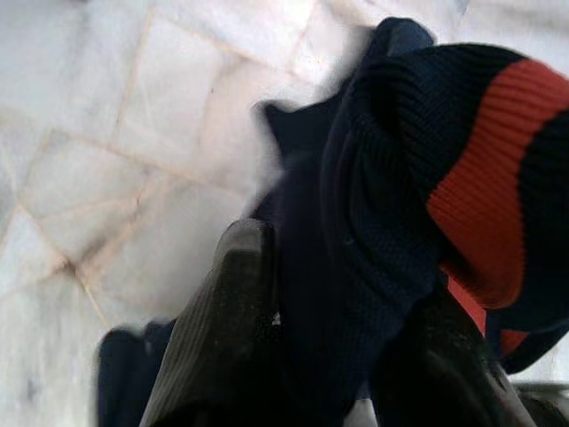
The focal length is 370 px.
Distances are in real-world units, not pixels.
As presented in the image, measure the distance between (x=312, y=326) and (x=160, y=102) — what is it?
67.7 cm

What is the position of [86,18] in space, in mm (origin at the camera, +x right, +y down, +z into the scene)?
(-357, -353, 656)

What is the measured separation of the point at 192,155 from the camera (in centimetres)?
66.7

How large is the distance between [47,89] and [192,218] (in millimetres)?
351

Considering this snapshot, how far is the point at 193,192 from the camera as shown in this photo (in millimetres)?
671

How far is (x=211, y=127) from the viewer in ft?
2.185

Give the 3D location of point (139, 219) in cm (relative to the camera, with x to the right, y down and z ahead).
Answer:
(-26.6, 1.1, 67.1)

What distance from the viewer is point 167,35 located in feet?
2.166

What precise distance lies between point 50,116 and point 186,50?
0.895 feet

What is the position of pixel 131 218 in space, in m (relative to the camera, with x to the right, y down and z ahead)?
(-0.281, 0.009, 0.670)

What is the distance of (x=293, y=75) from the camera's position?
0.675 meters

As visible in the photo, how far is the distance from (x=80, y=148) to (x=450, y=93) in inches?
28.67

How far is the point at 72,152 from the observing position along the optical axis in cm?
66.1

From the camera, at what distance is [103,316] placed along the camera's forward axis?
2.157 feet

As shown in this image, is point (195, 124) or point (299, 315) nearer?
point (299, 315)

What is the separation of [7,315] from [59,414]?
0.201 meters

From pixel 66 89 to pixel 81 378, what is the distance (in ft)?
1.709

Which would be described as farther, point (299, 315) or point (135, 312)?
point (135, 312)

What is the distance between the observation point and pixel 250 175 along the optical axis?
674mm

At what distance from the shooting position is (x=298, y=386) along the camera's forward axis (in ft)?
0.207
